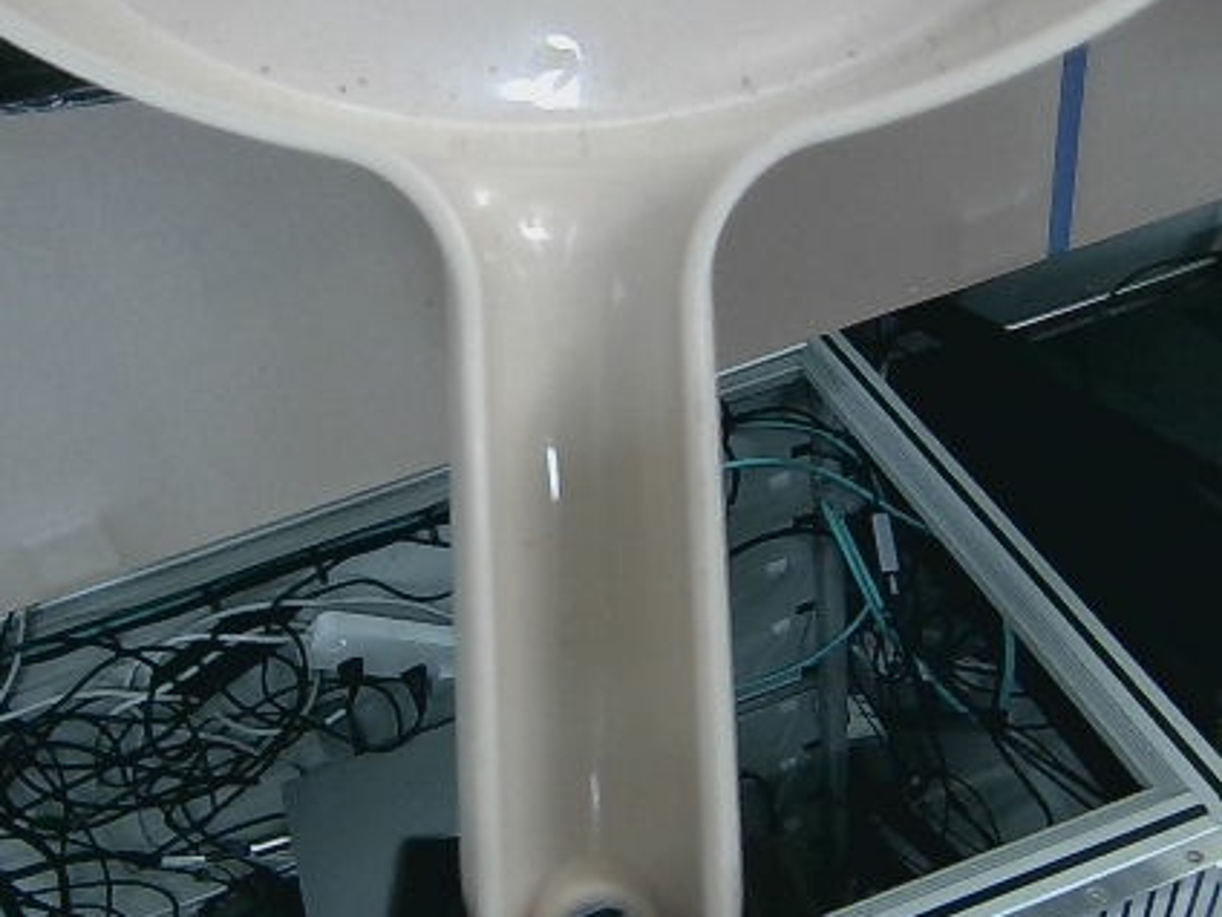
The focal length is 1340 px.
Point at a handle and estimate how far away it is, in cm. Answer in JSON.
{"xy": [595, 679], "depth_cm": 15.7}
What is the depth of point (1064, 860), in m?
0.766
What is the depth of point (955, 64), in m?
0.173
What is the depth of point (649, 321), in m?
0.158
